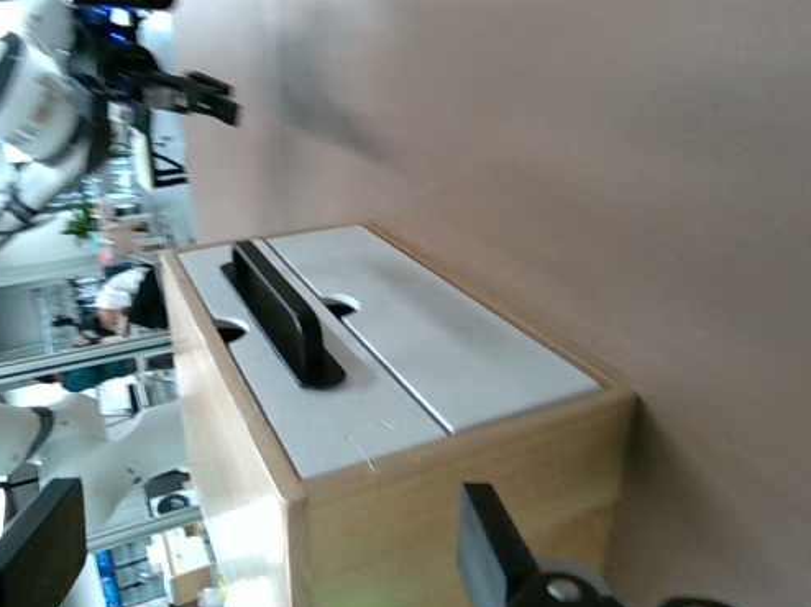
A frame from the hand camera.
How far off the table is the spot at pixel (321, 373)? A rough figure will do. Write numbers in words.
six inches
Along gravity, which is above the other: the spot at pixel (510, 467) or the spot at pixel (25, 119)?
the spot at pixel (25, 119)
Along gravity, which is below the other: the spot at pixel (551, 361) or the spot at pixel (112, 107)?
the spot at pixel (551, 361)
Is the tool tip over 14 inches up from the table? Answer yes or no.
no
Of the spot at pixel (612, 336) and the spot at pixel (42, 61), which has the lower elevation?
the spot at pixel (612, 336)
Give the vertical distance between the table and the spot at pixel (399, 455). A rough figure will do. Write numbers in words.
six inches
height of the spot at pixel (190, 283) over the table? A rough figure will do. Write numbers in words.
eight inches
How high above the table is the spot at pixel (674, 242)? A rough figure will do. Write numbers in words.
zero inches
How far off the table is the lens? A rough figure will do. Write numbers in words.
eleven inches
